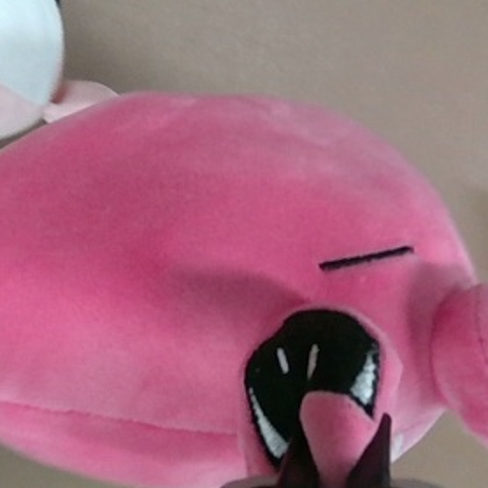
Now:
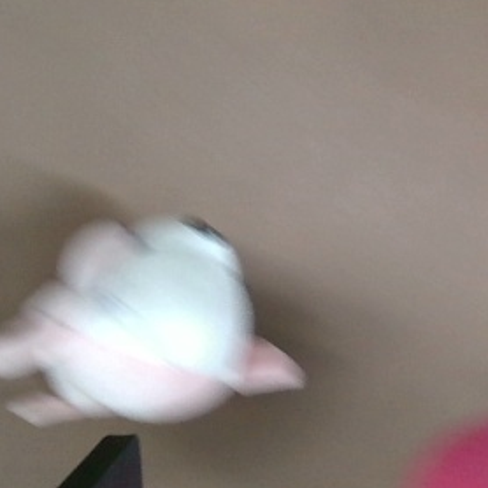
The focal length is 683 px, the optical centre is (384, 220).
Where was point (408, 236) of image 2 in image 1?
[279, 14]
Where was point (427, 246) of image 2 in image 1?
[301, 29]
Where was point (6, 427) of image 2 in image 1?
out of view
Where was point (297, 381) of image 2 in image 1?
hidden
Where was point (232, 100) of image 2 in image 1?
out of view
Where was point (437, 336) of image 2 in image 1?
hidden
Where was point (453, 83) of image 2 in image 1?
out of view
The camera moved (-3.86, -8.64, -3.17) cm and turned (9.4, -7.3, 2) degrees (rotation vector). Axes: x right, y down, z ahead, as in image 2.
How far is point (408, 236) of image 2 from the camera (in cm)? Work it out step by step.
Match in image 1: (279, 14)
Lens distortion: small
Without the rotation = (279, 14) rotated by (-9.4, 7.3, -2) degrees = (364, 135)
Shift in y = 135 - 236 = -101 px
Pixels from centre = 135 - 220 = -85 px
Depth = (focal length * move down - pixels from centre * move ahead) / shift = (683 * (-8.64) - (-85) * (-3.17)) / (-101) = (-5901.12 - 269.45) / (-101) = -6170.57 / (-101) = 61.1 cm
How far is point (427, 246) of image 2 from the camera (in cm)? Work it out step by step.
Match in image 1: (301, 29)
Lens distortion: small
Without the rotation = (301, 29) rotated by (-9.4, 7.3, -2) degrees = (385, 148)
Shift in y = 148 - 246 = -98 px
Pixels from centre = 148 - 220 = -72 px
Depth = (focal length * move down - pixels from centre * move ahead) / shift = (683 * (-8.64) - (-72) * (-3.17)) / (-98) = (-5901.12 - 228.24) / (-98) = -6129.36 / (-98) = 62.5 cm
